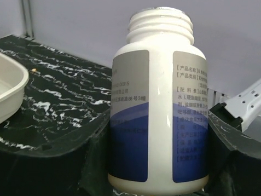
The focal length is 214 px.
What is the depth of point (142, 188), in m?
0.086
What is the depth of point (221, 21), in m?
0.642
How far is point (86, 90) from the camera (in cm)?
62.9
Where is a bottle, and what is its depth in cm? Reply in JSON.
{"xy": [159, 113], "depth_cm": 8.9}
